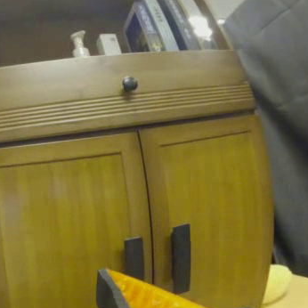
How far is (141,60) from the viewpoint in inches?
11.81

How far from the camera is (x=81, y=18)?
17.79 inches

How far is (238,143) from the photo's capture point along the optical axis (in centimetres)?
33.9

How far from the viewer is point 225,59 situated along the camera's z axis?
0.353m

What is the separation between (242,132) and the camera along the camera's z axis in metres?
0.343

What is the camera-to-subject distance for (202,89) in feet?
1.077

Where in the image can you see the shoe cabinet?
(113,170)

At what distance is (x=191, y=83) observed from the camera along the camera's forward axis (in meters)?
0.322

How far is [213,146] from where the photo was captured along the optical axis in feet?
1.060
